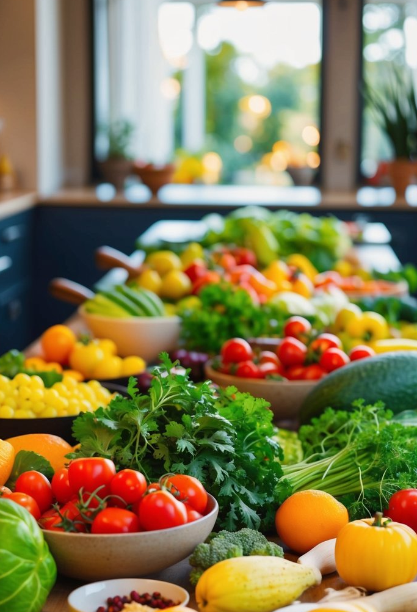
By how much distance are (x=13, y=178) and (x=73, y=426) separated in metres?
4.78

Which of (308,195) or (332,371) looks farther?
(308,195)

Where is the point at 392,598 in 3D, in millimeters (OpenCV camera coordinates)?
(231, 366, 1162)

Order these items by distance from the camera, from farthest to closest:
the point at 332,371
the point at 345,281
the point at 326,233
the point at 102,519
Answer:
the point at 326,233 > the point at 345,281 > the point at 332,371 > the point at 102,519

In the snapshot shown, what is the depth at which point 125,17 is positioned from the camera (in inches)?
249

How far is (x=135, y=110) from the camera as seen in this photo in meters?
6.45

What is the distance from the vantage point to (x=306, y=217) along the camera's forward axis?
4.27 metres

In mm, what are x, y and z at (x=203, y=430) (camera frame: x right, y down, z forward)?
(-7, 180, 1342)

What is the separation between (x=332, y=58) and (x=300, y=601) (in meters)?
5.45

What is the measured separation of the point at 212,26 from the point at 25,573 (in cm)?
579

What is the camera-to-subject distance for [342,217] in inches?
230

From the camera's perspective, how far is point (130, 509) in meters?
1.22

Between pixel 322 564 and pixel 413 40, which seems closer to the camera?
pixel 322 564

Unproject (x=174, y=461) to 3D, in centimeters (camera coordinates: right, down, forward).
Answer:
(-5, 22, 131)

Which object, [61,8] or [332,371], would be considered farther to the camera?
[61,8]

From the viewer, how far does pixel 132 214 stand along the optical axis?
591cm

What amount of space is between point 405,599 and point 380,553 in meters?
0.06

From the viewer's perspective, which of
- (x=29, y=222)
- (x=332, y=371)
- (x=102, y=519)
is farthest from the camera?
(x=29, y=222)

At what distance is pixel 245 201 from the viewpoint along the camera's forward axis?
19.4 feet

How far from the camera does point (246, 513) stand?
52.3 inches

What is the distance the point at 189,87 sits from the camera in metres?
6.53

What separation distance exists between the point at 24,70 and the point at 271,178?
1.95 meters

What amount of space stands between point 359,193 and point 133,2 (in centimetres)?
200
